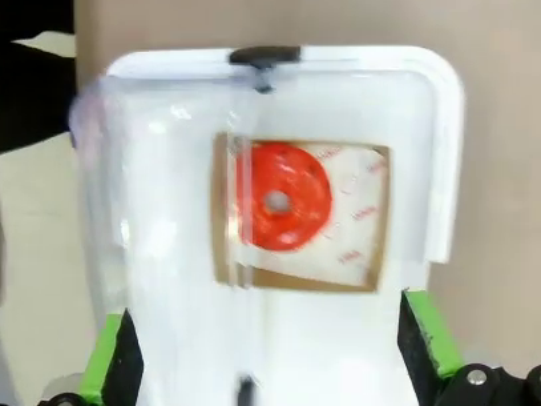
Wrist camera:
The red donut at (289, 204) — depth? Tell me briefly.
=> It's roughly 0.388 m from the lens.
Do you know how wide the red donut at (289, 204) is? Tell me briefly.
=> 0.077 m or so.
